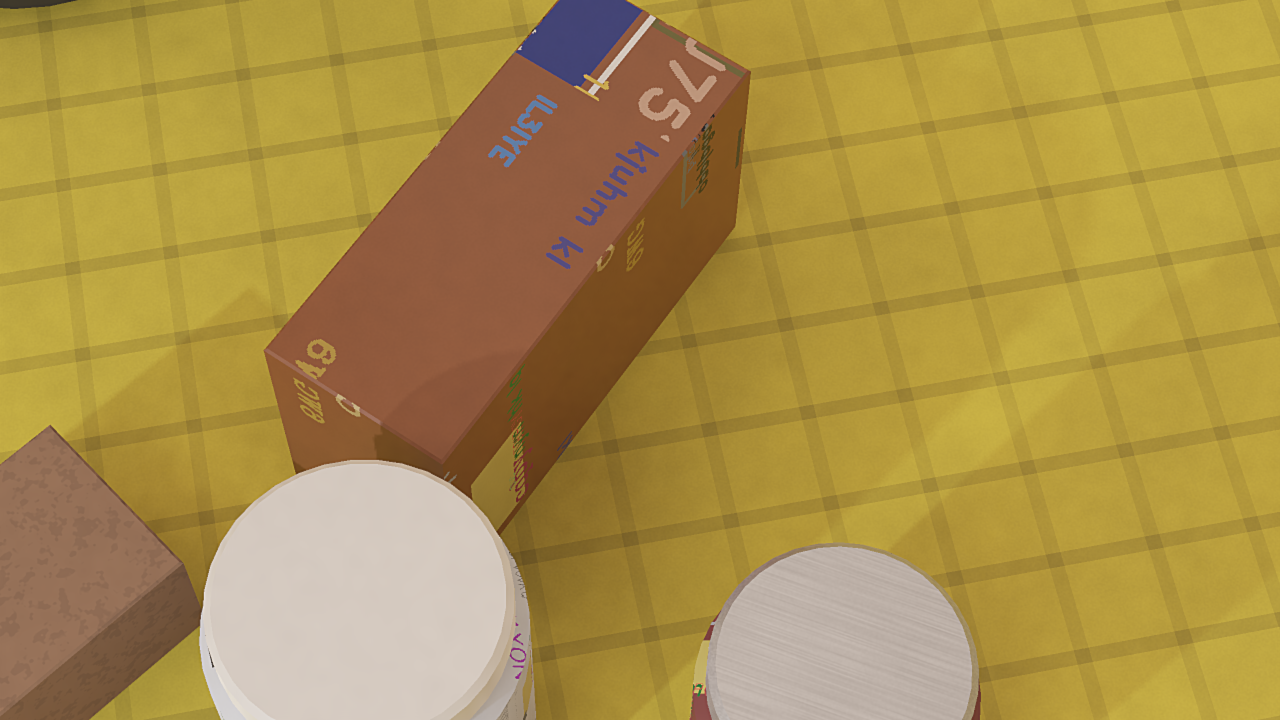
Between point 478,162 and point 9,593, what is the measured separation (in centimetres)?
17.7

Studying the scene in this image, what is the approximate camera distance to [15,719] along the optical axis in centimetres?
69.7

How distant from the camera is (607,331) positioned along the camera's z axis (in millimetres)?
746

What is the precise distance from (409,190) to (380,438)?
0.073m

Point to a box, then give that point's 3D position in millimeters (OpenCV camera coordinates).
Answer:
(522, 259), at (-33, -28, 701)

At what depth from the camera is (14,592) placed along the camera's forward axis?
0.703 metres

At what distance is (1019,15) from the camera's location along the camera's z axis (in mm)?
851

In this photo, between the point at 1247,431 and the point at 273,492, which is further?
the point at 1247,431

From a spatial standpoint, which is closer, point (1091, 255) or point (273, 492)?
point (273, 492)

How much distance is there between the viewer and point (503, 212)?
0.708m

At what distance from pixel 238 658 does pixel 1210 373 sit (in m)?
0.334

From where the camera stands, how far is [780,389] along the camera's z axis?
2.582 ft

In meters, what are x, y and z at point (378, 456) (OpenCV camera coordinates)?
(-0.072, 0.027, 0.701)

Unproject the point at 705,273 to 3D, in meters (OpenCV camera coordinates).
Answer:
(0.021, -0.028, 0.805)

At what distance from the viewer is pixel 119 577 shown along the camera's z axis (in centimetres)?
70.5

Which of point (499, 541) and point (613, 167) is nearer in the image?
point (499, 541)

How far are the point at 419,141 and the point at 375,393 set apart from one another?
0.539 feet

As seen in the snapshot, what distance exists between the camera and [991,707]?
2.434 feet
